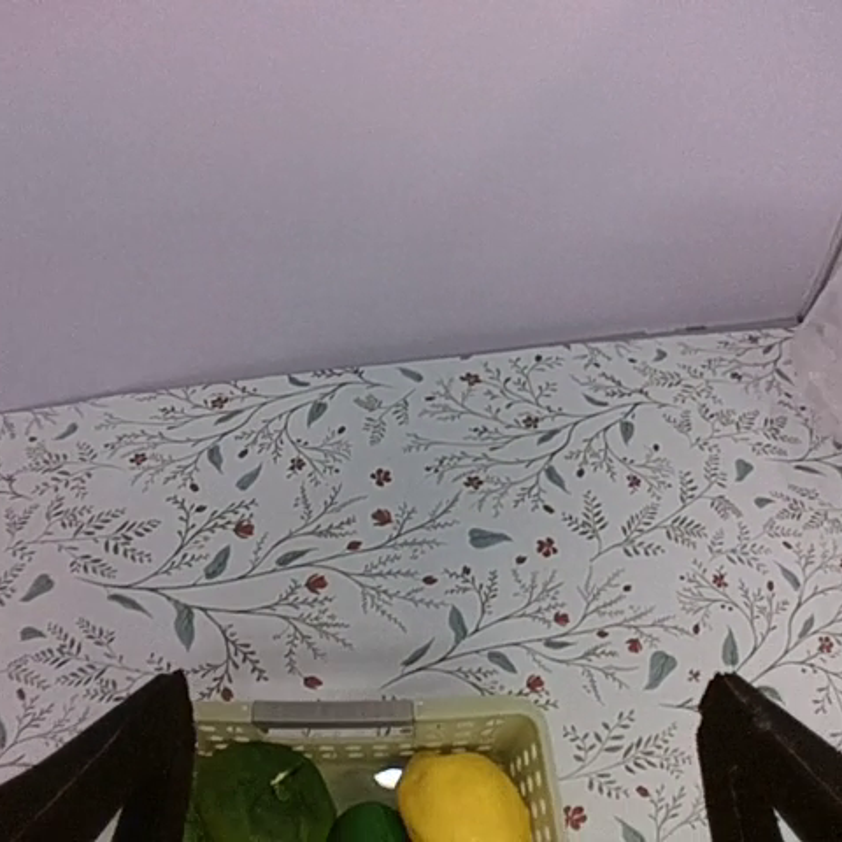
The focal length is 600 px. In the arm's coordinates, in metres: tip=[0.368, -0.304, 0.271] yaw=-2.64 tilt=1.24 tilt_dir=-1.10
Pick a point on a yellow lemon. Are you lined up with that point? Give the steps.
Yellow lemon: pixel (453, 797)
Going straight down, the gripper lands at: (407, 831)
Offset right in the picture ≈ 0.022 m
Offset up in the picture ≈ 0.018 m
Picture right, in the arm's axes = (cos(yaw), sin(yaw)) = (cos(-2.64), sin(-2.64)) = (-0.877, -0.481)
Picture up, in the arm's axes = (-sin(yaw), cos(yaw)) = (0.481, -0.877)
Move = offset right × picture right + offset up × picture up = 0.022 × (-0.877, -0.481) + 0.018 × (0.481, -0.877) = (-0.011, -0.026) m
Target = tip + move = (0.368, -0.304) + (-0.011, -0.026) = (0.357, -0.330) m
Length of the move = √((-0.011)² + (-0.026)²) = 0.028 m
Lined up (within 0.02 m)? 0.028 ≥ 0.02, so no
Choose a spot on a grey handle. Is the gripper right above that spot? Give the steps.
Grey handle: pixel (269, 714)
Going straight down, the gripper lands at: (407, 831)
Offset right in the picture ≈ -0.070 m
Offset up in the picture ≈ 0.050 m
Picture right, in the arm's axes = (cos(yaw), sin(yaw)) = (cos(-2.64), sin(-2.64)) = (-0.877, -0.481)
Picture up, in the arm's axes = (-sin(yaw), cos(yaw)) = (0.481, -0.877)
Move = offset right × picture right + offset up × picture up = -0.070 × (-0.877, -0.481) + 0.050 × (0.481, -0.877) = (0.085, -0.010) m
Target = tip + move = (0.368, -0.304) + (0.085, -0.010) = (0.453, -0.314) m
Length of the move = √(0.085² + (-0.010)²) = 0.086 m
Lined up (within 0.02 m)? 0.086 ≥ 0.02, so no
